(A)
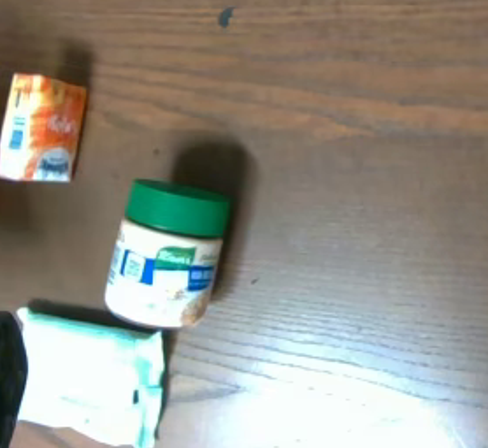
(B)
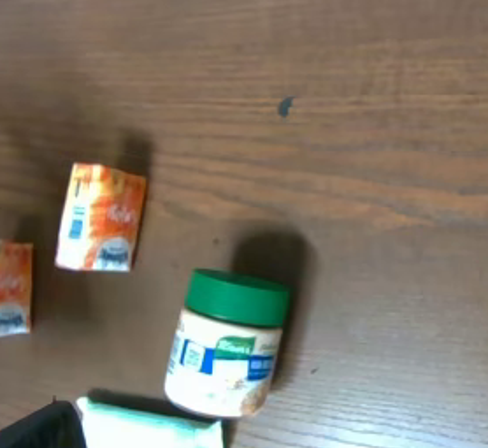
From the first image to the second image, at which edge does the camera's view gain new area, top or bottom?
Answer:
top
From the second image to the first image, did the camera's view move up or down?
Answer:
down
